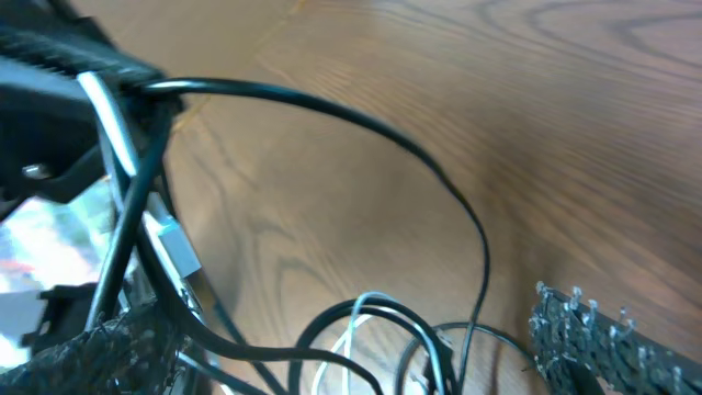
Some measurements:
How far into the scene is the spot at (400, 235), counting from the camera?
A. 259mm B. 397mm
B

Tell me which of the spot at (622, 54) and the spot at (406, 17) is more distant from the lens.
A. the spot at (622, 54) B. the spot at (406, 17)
B

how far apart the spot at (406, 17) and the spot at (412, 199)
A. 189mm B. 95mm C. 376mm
C

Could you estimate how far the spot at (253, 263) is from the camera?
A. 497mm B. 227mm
A

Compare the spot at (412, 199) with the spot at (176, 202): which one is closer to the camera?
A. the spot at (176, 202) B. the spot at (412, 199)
B

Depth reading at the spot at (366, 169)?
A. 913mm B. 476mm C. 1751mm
B

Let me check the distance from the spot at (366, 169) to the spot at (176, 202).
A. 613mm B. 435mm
B

